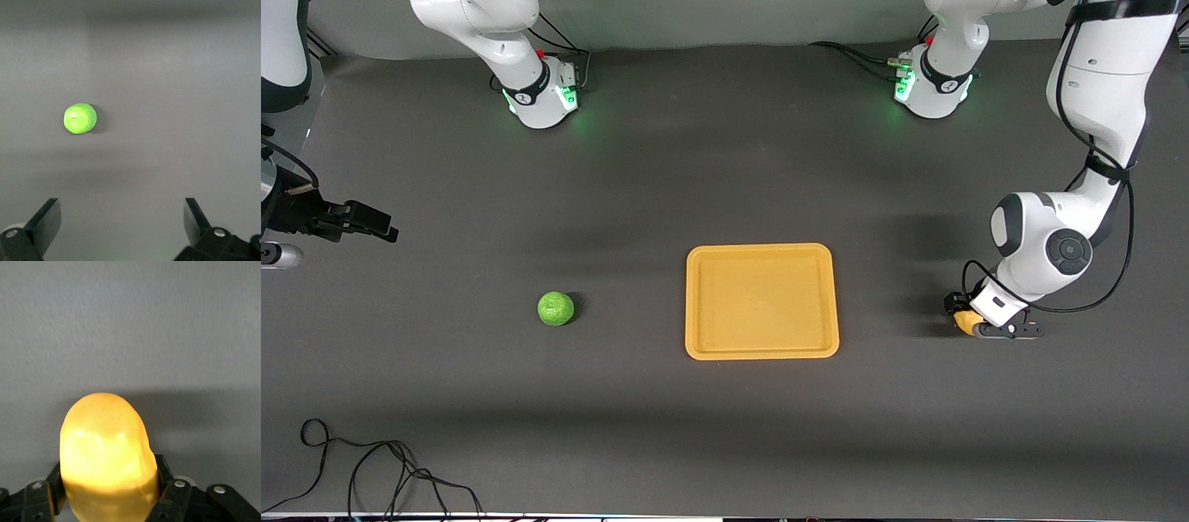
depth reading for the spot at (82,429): 12.1 cm
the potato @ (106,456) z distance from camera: 11.8 cm
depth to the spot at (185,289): 15.3 cm
